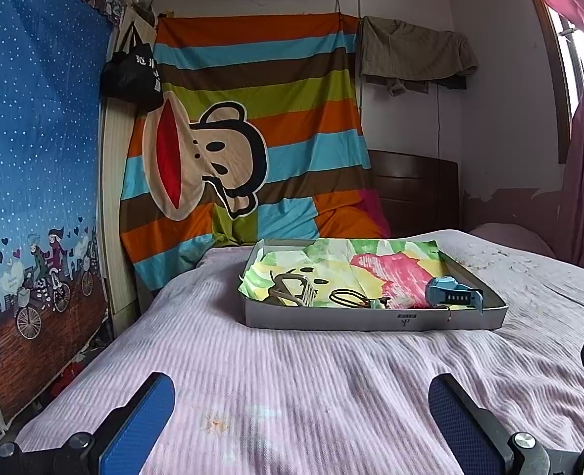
Input: I'm wondering how far the surface at (311, 226) is from the surface at (488, 425). In m, please.
Output: 1.35 m
Input: Between the surface at (60, 422) and the surface at (544, 258), what's the distance in m?
Output: 0.81 m
Input: I want the one farther from the camera, the surface at (60, 422) or the surface at (488, 425).
Output: the surface at (60, 422)
